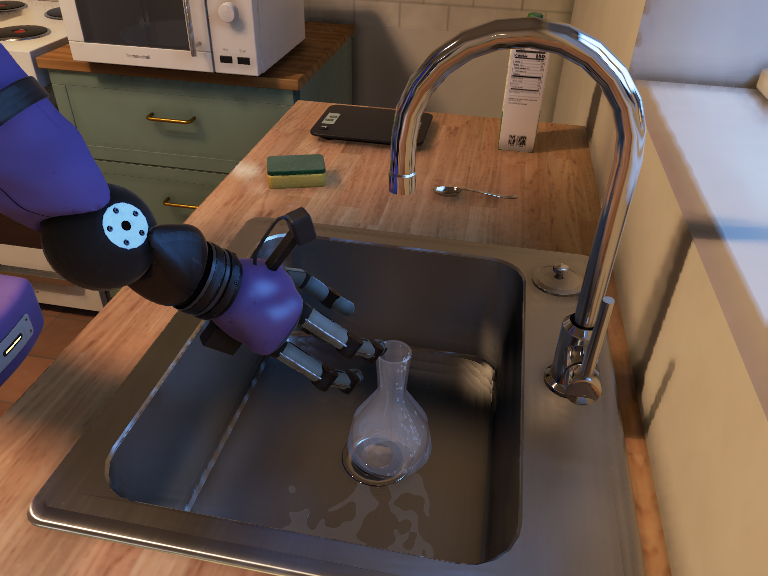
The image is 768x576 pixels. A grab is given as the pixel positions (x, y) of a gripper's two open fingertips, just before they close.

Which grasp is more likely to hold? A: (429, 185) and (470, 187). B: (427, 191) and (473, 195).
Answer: B

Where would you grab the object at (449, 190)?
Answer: [[429, 191], [470, 193]]

